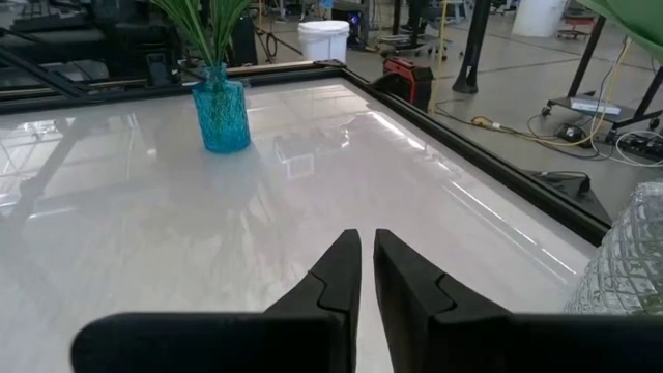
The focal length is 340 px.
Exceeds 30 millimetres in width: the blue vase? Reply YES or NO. YES
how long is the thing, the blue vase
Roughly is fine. My estimate is 111 millimetres.
